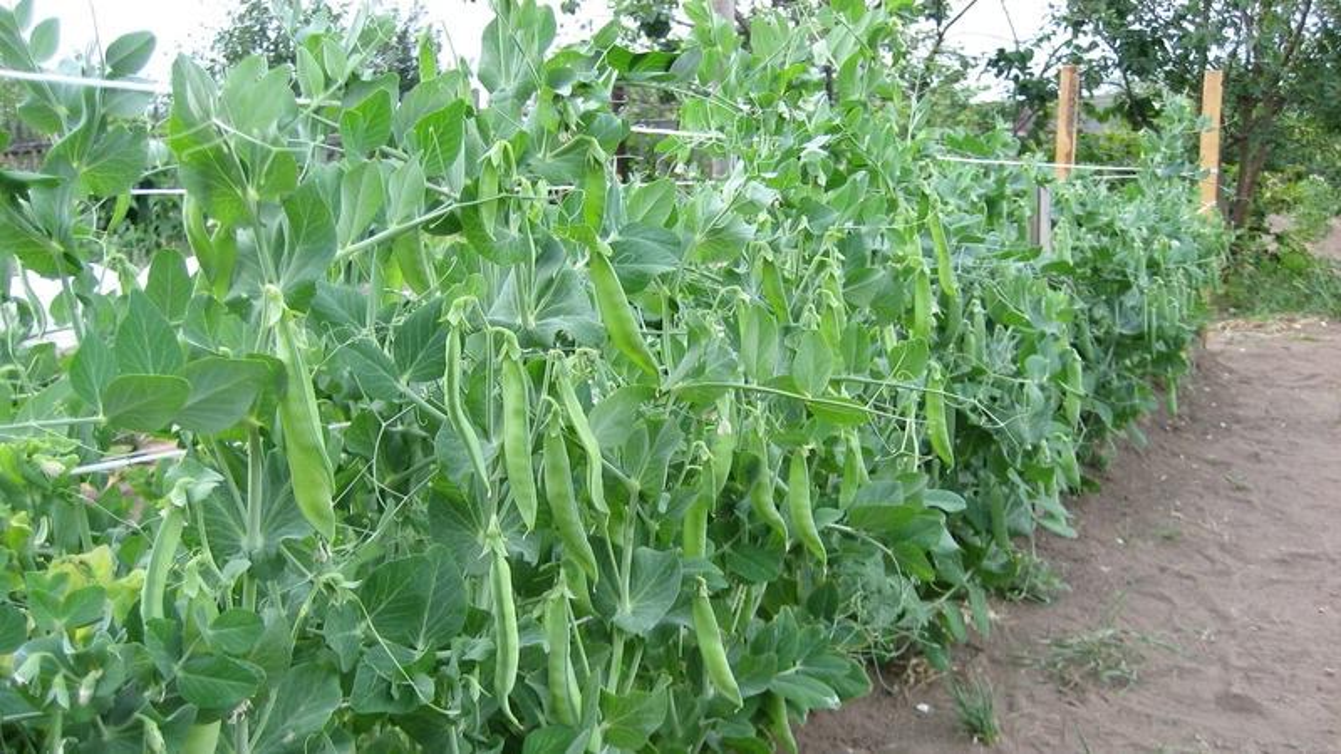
The pea pod seen at (305,433) has a depth from the camera of 87.5 centimeters.
In reality, the pea pod seen at (305,433) is 1.5 centimeters wide.
The image puts the pea leaf seen at (416,600) at a depth of 96.5 centimeters.
The real width of the pea leaf seen at (416,600) is roughly 4.4 centimeters.
At its longest, the pea pod seen at (305,433) measures roughly 10.4 centimeters.
